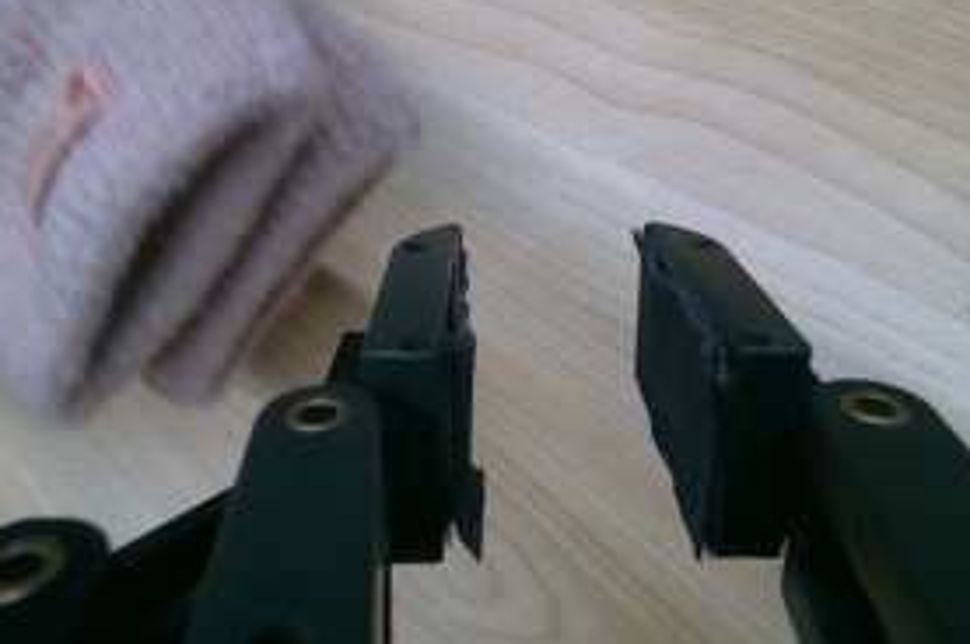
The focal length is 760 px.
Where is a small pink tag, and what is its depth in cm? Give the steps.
Pixel: (75, 110)
Endpoints: (25, 196), (104, 64)
Size in pixels = √((104 - 25)² + (196 - 64)²) = 154 px
Actual size ≈ 2.6 cm
Depth = focal length × actual size / size in pixels = 760 × 2.6 / 154 = 12.8 cm
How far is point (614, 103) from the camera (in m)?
0.198
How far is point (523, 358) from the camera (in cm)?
17.4
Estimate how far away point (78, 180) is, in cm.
12.2
